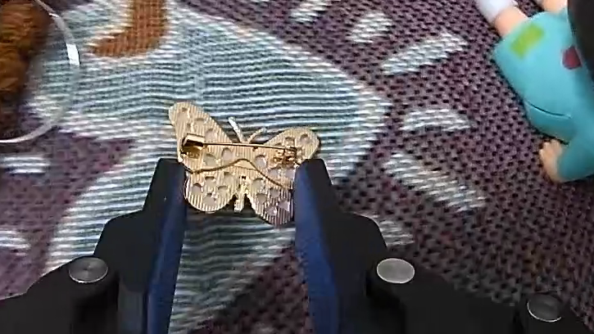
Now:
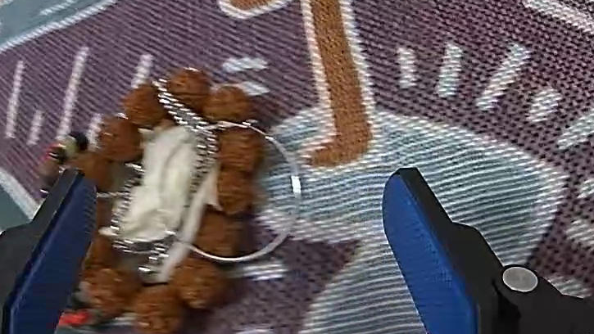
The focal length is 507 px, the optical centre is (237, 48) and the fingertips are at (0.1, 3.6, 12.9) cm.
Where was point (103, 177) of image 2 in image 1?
out of view
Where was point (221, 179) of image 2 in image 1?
out of view
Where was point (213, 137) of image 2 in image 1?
out of view
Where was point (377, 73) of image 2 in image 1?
out of view
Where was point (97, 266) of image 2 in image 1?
out of view
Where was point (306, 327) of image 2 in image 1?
[59, 234]
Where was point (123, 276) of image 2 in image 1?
out of view
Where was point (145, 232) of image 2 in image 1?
out of view
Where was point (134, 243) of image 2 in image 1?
out of view
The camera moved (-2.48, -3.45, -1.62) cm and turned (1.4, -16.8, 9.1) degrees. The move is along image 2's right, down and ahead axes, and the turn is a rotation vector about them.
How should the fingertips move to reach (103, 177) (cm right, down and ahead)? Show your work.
Same point in image 1: out of view, so can't triangulate
Depth by eye ≈ 19.0 cm
Right of the camera ≈ -5.3 cm
Down from the camera ≈ 5.1 cm
Offset = (right, down, depth) - fingertips = (-5.3, 5.1, 19.0) - (0.1, 3.6, 12.9) = (-5.4, 1.5, 6.1) cm
Between the fingers? no
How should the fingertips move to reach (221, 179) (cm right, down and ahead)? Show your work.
Same point in image 1: out of view, so can't triangulate
Depth by eye ≈ 17.6 cm
Right of the camera ≈ -0.6 cm
Down from the camera ≈ 4.7 cm
Offset = (right, down, depth) - fingertips = (-0.6, 4.7, 17.6) - (0.1, 3.6, 12.9) = (-0.7, 1.1, 4.7) cm
Between the fingers? no
